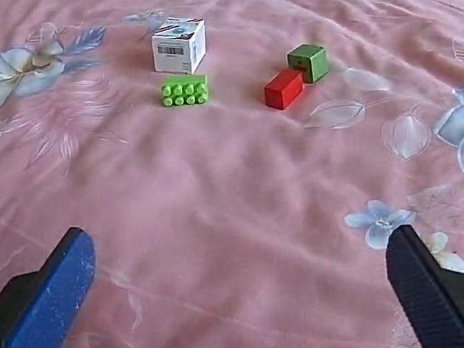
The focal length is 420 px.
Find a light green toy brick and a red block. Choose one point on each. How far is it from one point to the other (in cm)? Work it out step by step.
Light green toy brick: pixel (183, 90), depth: about 39.8 cm
Red block: pixel (282, 90), depth: about 38.8 cm
Gap in the image plane: about 9.3 cm
Depth gap = 39.8 - 38.8 = 1.0 cm
Total distance = sqrt(gap in the image plane^2 + depth gap^2) = sqrt(9.3^2 + 1.0^2) = 9.4 cm
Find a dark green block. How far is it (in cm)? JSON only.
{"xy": [307, 62], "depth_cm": 41.9}
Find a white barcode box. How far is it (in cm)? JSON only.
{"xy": [179, 44], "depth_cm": 44.1}
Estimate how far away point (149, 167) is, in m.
0.326
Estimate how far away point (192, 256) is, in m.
0.253
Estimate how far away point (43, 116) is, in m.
0.396
